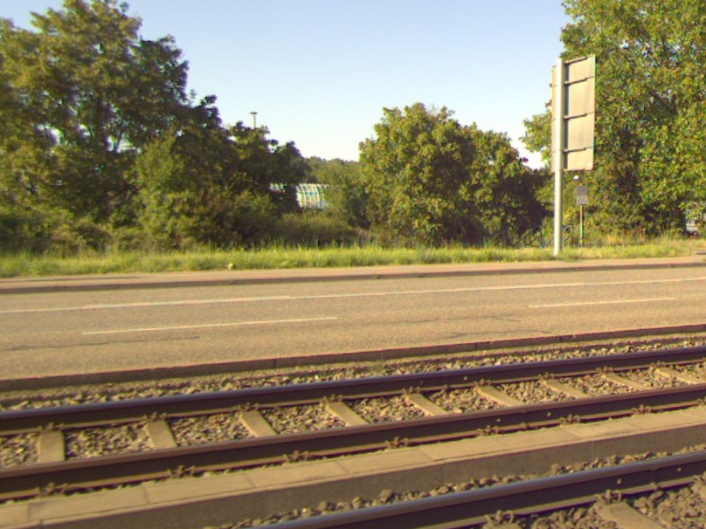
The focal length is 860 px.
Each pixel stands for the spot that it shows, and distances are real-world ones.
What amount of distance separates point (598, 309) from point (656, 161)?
106 ft

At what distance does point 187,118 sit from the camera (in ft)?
109

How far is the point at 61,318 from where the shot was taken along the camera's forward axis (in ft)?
39.8

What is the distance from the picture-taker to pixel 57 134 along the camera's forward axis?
29244 millimetres

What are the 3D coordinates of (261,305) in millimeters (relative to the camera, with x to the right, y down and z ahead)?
(-1214, 548, 12889)

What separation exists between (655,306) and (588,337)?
2.97 m

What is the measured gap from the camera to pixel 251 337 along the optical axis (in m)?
10.0

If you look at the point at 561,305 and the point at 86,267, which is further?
the point at 86,267

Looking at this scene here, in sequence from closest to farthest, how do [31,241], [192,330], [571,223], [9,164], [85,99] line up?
[192,330], [31,241], [9,164], [85,99], [571,223]

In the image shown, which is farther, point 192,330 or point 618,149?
point 618,149

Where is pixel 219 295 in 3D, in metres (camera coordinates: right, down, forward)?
(-2.02, 0.45, 14.57)

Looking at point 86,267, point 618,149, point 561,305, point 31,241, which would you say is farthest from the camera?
point 618,149

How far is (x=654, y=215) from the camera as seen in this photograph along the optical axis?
42.8 metres

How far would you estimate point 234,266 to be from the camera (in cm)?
1963

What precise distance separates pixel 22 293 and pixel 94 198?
1290cm

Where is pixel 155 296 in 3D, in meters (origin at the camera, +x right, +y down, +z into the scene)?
(-2.95, 0.44, 14.52)

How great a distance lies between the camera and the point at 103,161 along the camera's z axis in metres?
28.1

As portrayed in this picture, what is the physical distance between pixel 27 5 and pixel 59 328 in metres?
23.5

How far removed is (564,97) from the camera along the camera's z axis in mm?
24896

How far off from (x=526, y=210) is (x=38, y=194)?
31.4 meters

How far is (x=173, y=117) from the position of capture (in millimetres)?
32023

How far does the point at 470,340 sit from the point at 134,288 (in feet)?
28.3

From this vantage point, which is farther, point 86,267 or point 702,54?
point 702,54
